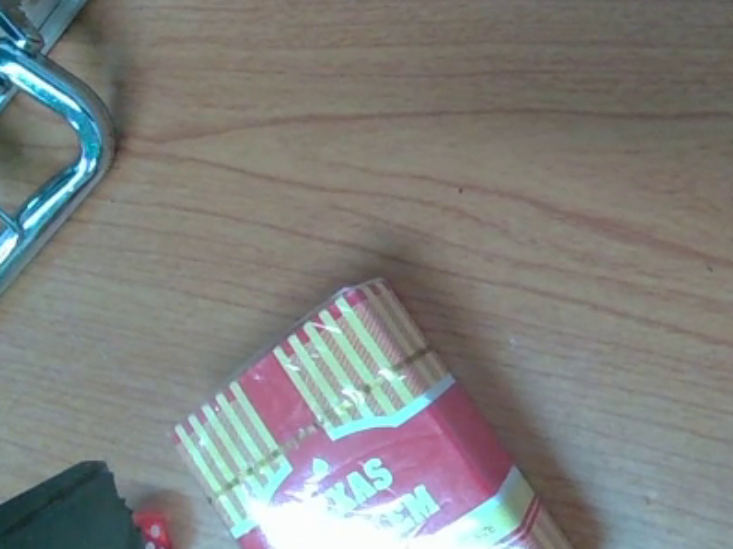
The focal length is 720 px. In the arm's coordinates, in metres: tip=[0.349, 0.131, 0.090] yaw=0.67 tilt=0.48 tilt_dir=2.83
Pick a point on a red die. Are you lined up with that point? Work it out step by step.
Red die: pixel (162, 542)
Where the gripper would land: (555, 373)
Error right in the picture: about -0.109 m
Error up in the picture: about -0.055 m
Picture right, in the arm's axes = (cos(yaw), sin(yaw)) = (cos(0.67), sin(0.67)) = (0.784, 0.621)
Picture up, in the arm's axes = (-sin(yaw), cos(yaw)) = (-0.621, 0.784)
Move = error right * picture right + error up * picture up = -0.109 * (0.784, 0.621) + (-0.055) * (-0.621, 0.784) = (-0.051, -0.111) m
New position = tip + move = (0.349, 0.131) + (-0.051, -0.111) = (0.298, 0.020) m
Length of the move = sqrt((-0.051)^2 + (-0.111)^2) = 0.122 m
Lined up (within 0.02 m)? 0.122 >= 0.02, so no
